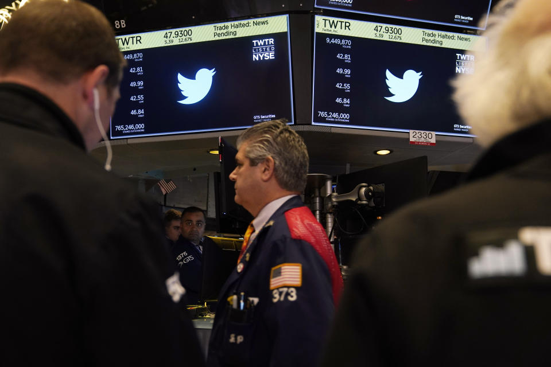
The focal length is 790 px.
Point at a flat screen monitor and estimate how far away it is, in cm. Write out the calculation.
Position in the image: (205, 77)
Edge pixels: (120, 96), (289, 60)
Span in pixels = sqrt((289 - 120)^2 + (96 - 60)^2) = 173 px
Real span ≈ 91.7 cm
Distance from the camera = focal length * real span / span in pixels = 790 * 91.7 / 173 = 418.7 cm
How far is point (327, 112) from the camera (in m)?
4.088
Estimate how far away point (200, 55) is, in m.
4.239
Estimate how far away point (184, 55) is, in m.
4.259
